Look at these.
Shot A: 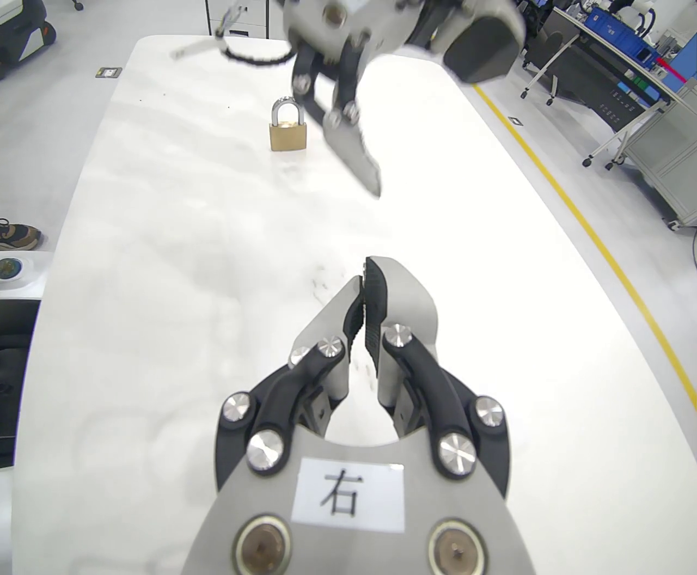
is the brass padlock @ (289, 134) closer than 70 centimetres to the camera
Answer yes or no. yes
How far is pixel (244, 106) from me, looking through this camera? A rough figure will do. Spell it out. thirty-eight centimetres
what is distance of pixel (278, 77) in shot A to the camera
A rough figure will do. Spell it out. forty-three centimetres
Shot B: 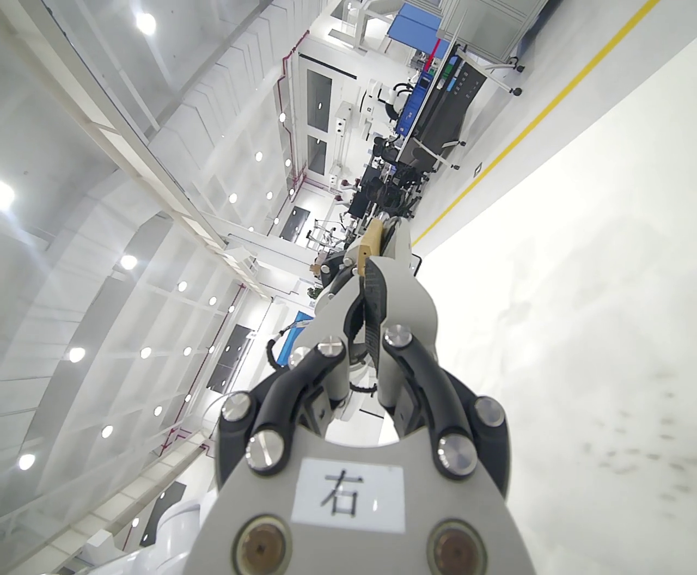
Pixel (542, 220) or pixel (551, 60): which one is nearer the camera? pixel (542, 220)
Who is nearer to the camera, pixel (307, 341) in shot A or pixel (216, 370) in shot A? pixel (307, 341) in shot A
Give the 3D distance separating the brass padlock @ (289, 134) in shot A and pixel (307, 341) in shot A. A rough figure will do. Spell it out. thirty-one centimetres
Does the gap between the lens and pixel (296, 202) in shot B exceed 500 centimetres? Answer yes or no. yes
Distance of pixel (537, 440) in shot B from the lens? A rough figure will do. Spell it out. twenty-three centimetres
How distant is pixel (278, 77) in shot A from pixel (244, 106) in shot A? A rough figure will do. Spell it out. eleven centimetres
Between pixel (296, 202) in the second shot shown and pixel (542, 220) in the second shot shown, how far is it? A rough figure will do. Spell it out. six hundred seventy-six centimetres
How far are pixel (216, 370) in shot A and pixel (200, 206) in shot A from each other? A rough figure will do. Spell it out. seventeen centimetres
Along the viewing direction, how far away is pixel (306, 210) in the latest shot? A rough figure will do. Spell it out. six hundred sixty-eight centimetres
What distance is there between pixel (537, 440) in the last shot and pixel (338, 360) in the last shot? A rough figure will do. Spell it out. twenty-seven centimetres
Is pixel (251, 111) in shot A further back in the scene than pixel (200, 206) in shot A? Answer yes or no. yes
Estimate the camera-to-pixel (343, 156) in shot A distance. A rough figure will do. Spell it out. sixteen centimetres
